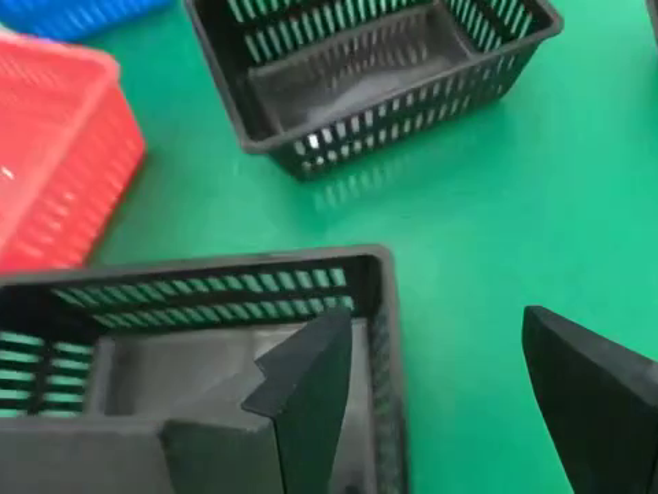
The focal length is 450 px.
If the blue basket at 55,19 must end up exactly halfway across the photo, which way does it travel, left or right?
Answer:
right
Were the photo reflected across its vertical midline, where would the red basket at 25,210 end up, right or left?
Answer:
right
